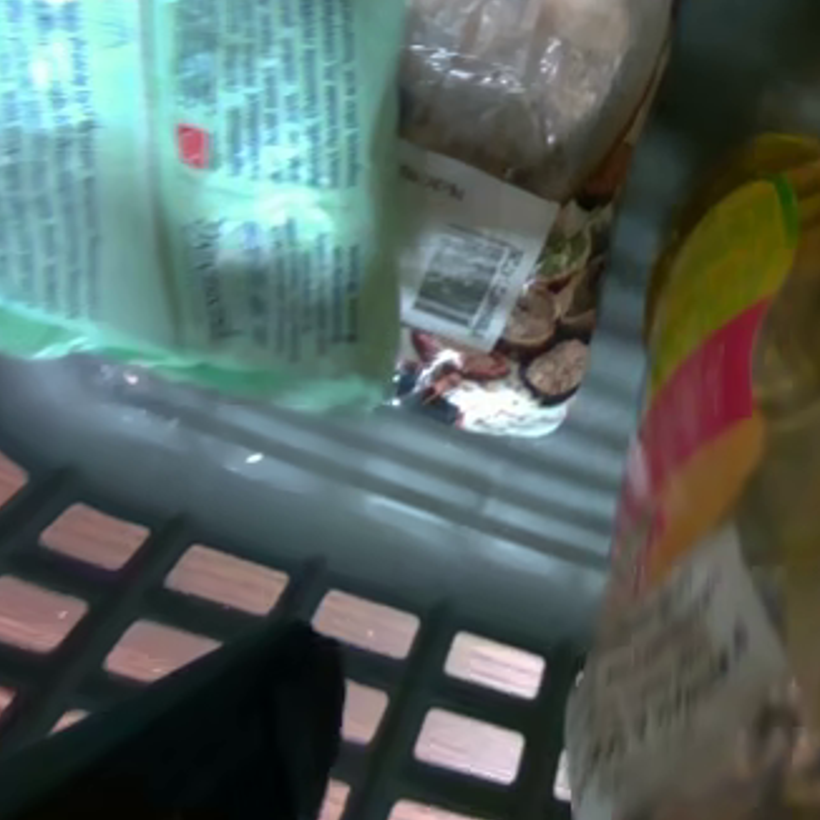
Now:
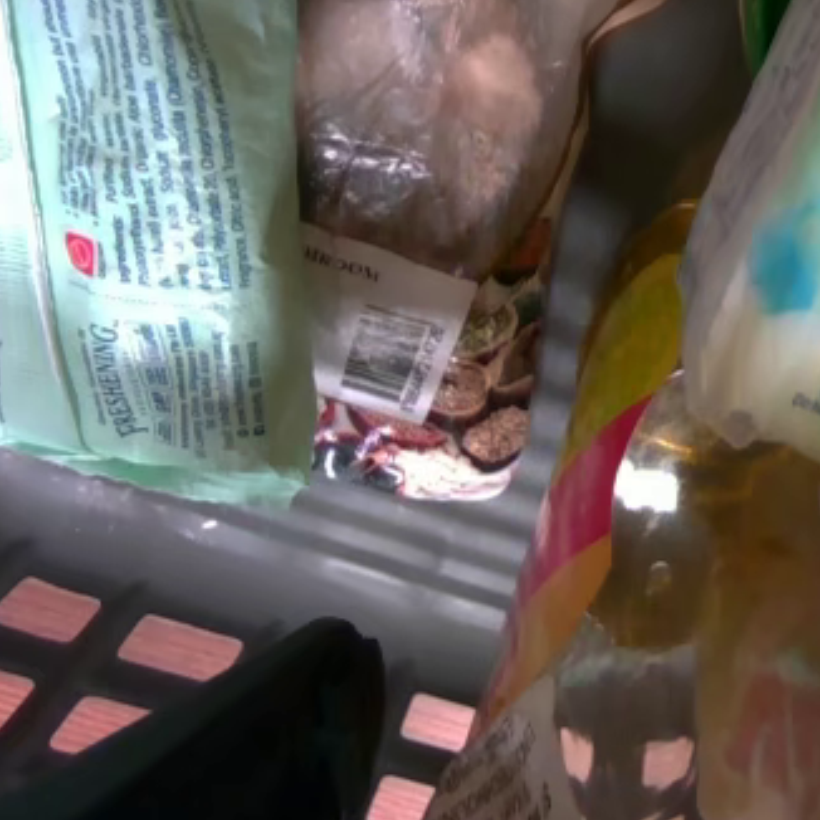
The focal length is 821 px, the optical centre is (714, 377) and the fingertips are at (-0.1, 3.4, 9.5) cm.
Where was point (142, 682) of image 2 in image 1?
[190, 610]
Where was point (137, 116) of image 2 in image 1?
[265, 1]
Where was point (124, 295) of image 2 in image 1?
[233, 190]
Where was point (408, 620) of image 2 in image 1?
[448, 560]
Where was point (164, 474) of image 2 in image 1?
[253, 380]
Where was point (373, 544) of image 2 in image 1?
[417, 482]
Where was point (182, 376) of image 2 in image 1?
[282, 277]
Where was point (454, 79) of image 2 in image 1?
out of view
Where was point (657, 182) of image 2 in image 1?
[732, 120]
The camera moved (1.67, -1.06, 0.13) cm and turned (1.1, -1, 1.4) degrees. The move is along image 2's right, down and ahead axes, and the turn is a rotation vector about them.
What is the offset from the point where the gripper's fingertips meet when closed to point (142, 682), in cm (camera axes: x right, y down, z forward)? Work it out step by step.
Match in image 1: (190, 610)
Lens distortion: small
With the camera's turn undone = (190, 610) rotated by (-1.1, 1, -1.4) degrees = (213, 637)
Shift in x = 213 - 142 = 71 px
Pixels from centre = 213 - 714 = -501 px
Depth = (focal length * move right - pixels from centre * move ahead) / shift = (821 * 1.67 - (-501) * 0.13) / 71 = (1371.07 - (-65.13)) / 71 = 1436.2 / 71 = 20.2 cm
Right of the camera: about -14.3 cm
Down from the camera: about 7.7 cm
From the fingertips = (right, down, depth) - fingertips = (-14.3, 7.7, 20.2) - (-0.1, 3.4, 9.5) = (-14.2, 4.3, 10.7) cm
Would closing now pinch that exact spot? no
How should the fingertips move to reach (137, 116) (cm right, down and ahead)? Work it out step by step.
Match in image 1: (265, 1)
Lens distortion: small
With the camera's turn undone = (265, 1) rotated by (-1.1, 1, -1.4) degrees = (278, 34)
Shift in x = 278 - 137 = 141 px
Pixels from centre = 278 - 714 = -436 px
Depth = (focal length * move right - pixels from centre * move ahead) / shift = (821 * 1.67 - (-436) * 0.13) / 141 = (1371.07 - (-56.68)) / 141 = 1427.75 / 141 = 10.1 cm
Right of the camera = (x - centre x) * depth / focal length = (137 - 714) * 10.1 / 821 = -7.1 cm
Down from the camera = (y - centre y) * depth / focal length = (116 - 377) * 10.1 / 821 = -3.2 cm
From the fingertips = (right, down, depth) - fingertips = (-7.1, -3.2, 10.1) - (-0.1, 3.4, 9.5) = (-7.0, -6.6, 0.6) cm
Would closing now pinch that exact spot? no
